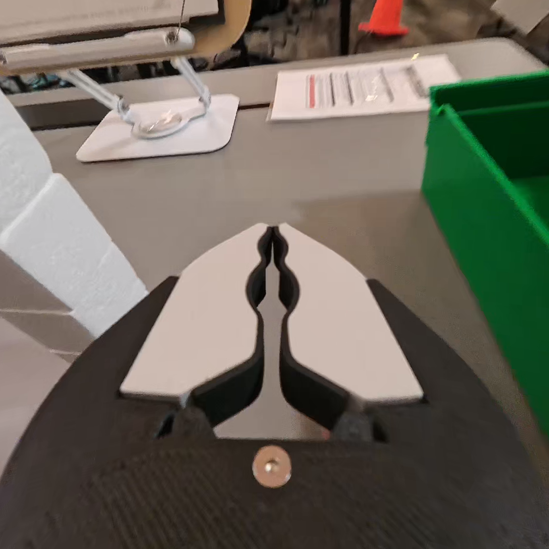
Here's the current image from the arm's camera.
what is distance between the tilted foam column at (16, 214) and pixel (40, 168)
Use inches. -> 0.9
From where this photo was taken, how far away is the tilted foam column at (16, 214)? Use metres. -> 0.129
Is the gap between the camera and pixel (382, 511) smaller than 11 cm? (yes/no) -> yes
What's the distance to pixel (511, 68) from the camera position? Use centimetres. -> 45.8
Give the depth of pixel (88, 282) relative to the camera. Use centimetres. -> 17.0
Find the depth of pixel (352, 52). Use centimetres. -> 232.8
